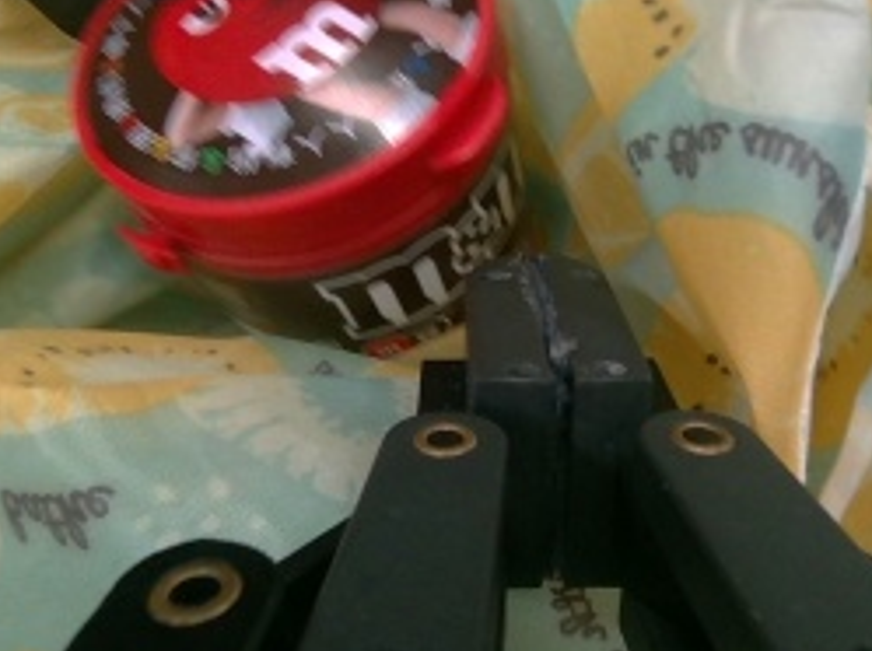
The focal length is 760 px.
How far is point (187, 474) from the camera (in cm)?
9.4
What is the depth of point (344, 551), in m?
0.06
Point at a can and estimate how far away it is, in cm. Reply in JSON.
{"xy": [292, 103], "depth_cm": 10.1}
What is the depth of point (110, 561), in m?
0.09
